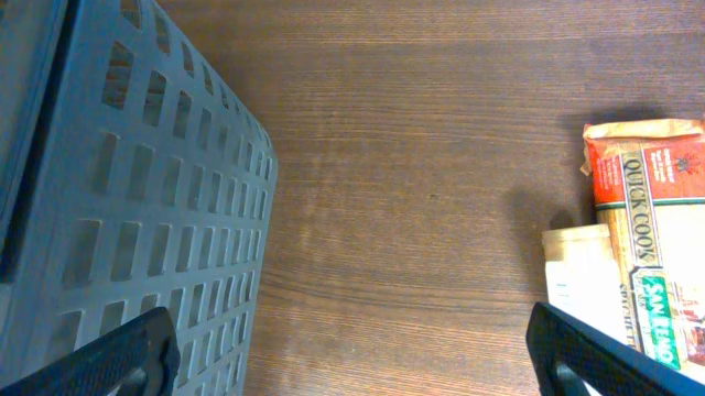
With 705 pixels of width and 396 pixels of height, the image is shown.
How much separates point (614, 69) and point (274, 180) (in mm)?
348

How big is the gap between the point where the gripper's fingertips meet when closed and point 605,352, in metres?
0.057

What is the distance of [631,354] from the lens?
2.74 inches

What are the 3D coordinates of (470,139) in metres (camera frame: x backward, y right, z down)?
(-0.351, 0.115, -0.059)

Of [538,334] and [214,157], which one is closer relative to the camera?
[538,334]

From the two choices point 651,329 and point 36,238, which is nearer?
point 36,238

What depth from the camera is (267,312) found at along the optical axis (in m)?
0.368

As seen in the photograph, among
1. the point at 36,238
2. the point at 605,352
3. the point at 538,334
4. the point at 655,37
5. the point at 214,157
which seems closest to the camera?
the point at 605,352

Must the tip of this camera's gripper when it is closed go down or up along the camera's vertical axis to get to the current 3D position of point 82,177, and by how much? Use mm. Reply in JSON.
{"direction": "up", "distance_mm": 42}

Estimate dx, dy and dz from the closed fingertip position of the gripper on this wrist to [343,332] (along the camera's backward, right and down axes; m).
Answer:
(-0.254, -0.009, 0.097)

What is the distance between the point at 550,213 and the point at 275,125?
291mm

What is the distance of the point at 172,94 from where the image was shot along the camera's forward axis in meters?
0.185

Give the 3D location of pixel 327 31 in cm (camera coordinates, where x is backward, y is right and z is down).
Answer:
(-39.8, -2.9, -18.7)

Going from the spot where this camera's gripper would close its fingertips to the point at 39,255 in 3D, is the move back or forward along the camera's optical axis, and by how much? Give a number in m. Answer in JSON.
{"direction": "forward", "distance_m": 0.025}

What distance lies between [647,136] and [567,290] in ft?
0.471

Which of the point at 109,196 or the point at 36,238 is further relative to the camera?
the point at 109,196

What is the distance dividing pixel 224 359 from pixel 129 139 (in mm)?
211

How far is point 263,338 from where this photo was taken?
365 mm

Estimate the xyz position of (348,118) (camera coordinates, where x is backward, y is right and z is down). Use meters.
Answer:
(-0.379, -0.005, -0.086)

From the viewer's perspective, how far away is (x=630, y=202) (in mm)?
287

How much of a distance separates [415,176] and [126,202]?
0.844ft

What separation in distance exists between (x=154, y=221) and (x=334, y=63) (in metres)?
0.276

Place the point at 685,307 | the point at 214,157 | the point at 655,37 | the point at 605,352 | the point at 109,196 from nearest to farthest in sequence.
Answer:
the point at 605,352, the point at 109,196, the point at 214,157, the point at 685,307, the point at 655,37

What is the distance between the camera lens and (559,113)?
337 mm

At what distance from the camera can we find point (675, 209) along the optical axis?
0.274 meters

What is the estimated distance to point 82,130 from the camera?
131 millimetres

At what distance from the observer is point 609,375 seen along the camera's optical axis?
6.6 cm
